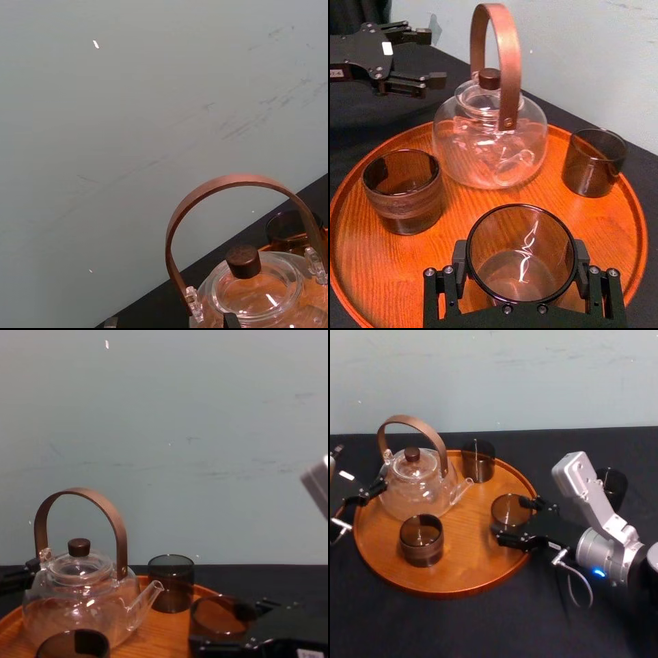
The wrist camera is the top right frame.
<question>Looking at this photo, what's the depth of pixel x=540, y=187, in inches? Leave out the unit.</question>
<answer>13</answer>
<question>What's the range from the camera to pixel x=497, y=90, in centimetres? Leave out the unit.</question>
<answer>30</answer>
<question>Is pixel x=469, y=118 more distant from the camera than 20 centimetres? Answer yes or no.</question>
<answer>yes</answer>
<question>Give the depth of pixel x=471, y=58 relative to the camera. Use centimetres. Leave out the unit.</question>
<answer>34</answer>
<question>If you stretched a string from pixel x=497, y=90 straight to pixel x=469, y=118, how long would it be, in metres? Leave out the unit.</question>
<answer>0.04</answer>
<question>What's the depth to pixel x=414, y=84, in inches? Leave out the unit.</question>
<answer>11</answer>
